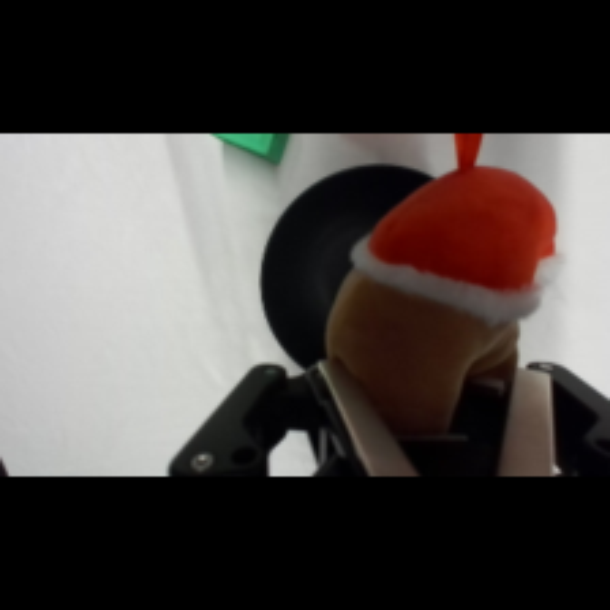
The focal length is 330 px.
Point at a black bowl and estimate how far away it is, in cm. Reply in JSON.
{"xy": [306, 262], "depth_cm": 30.1}
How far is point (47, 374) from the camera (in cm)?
37.2
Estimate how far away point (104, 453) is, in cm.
39.2
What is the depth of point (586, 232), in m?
0.285
